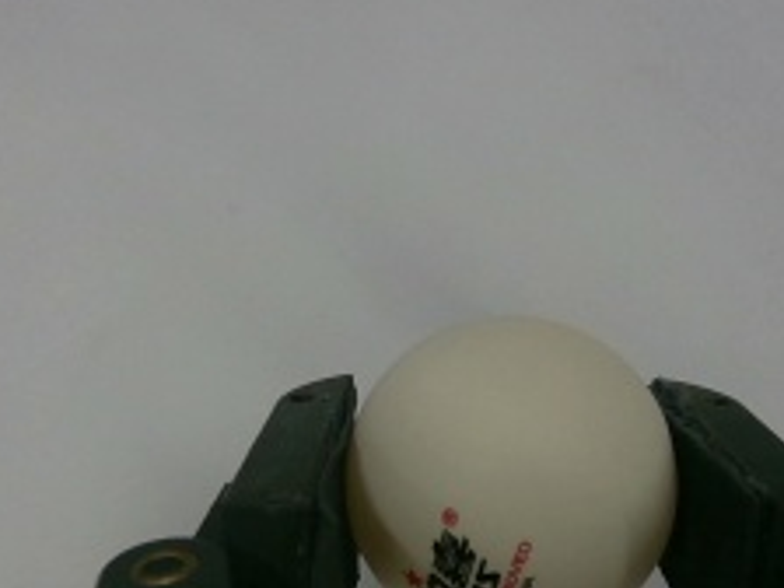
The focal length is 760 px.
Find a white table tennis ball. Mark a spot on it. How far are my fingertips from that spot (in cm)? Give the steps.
Where the fingertips would meet: at (499, 439), depth: about 11.2 cm
White table tennis ball: at (509, 453), depth: about 6.7 cm
Forward = object depth - fingertip depth = 6.7 - 11.2 = -4.5 cm
Right of the fingertips: about -0.3 cm
Down from the fingertips: about -0.1 cm
Total distance = sqrt(forward^2 + right^2 + down^2) = sqrt((-4.5)^2 + (-0.3)^2 + (-0.1)^2) = 4.5 cm
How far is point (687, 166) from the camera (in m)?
0.17
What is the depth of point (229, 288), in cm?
15.0
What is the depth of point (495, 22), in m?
0.19
